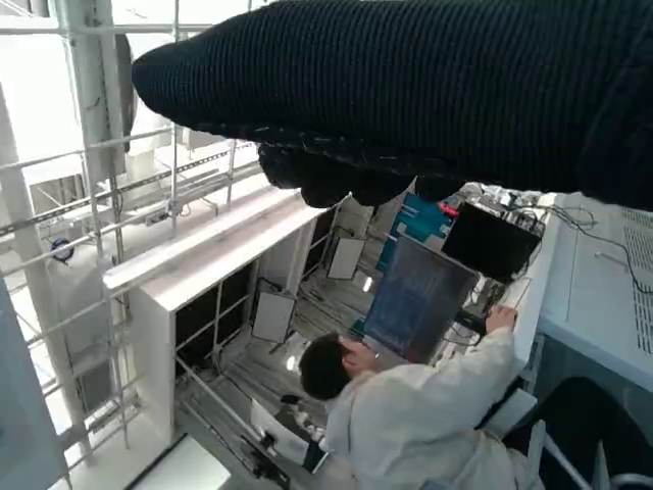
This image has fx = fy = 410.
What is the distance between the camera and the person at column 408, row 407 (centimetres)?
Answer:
roughly 87.6 centimetres
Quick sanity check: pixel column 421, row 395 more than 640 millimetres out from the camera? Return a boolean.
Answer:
true
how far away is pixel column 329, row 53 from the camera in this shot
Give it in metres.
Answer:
roughly 0.064 metres
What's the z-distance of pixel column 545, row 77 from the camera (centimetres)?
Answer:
roughly 5.3 centimetres
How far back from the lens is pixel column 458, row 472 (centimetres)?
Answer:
roughly 86.6 centimetres
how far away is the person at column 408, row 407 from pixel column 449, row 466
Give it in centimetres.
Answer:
roughly 14.6 centimetres
